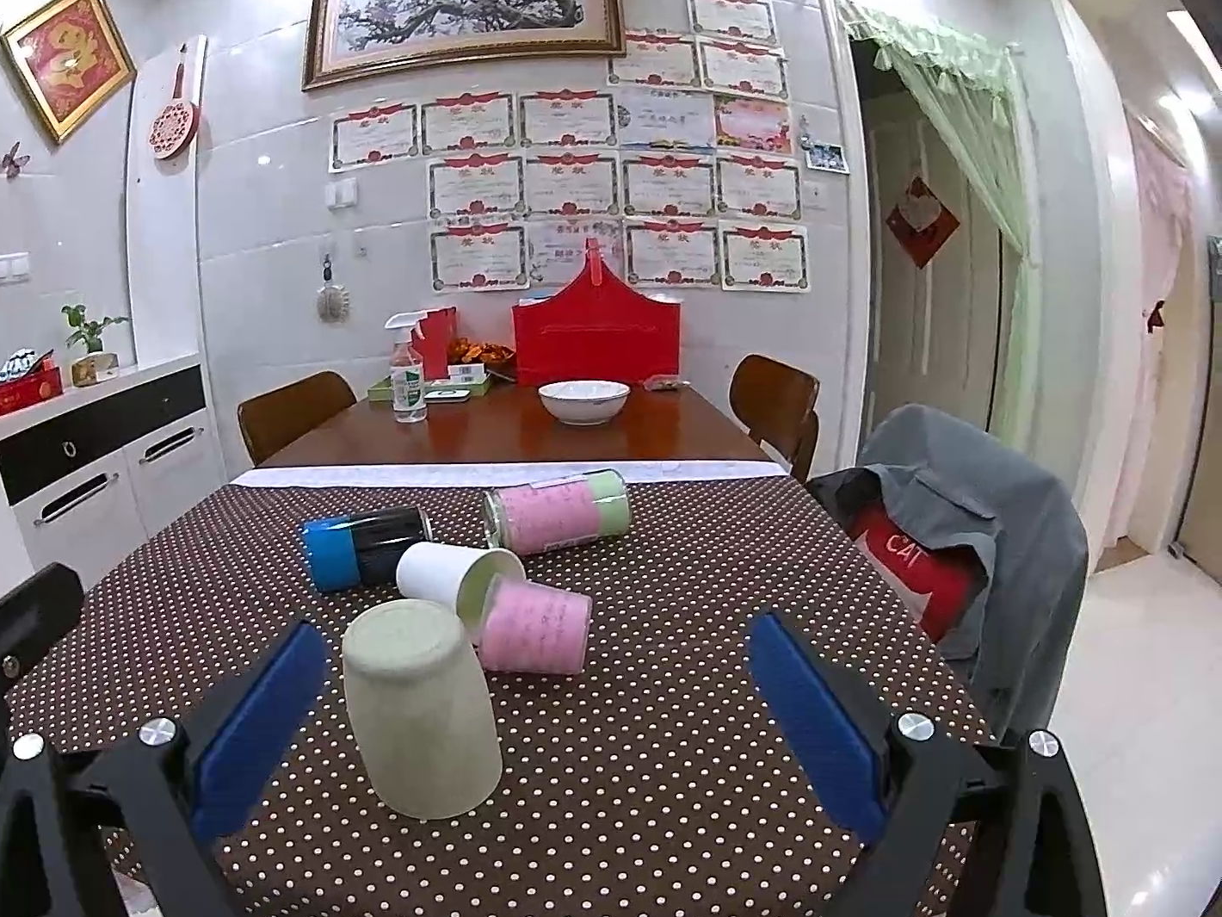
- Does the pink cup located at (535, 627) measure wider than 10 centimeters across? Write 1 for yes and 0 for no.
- 0
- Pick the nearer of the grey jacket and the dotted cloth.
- The dotted cloth, by the look of it.
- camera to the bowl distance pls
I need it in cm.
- Close to 92.3 centimeters.
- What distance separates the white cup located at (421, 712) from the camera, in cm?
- Roughly 21.5 centimeters from the viewpoint.
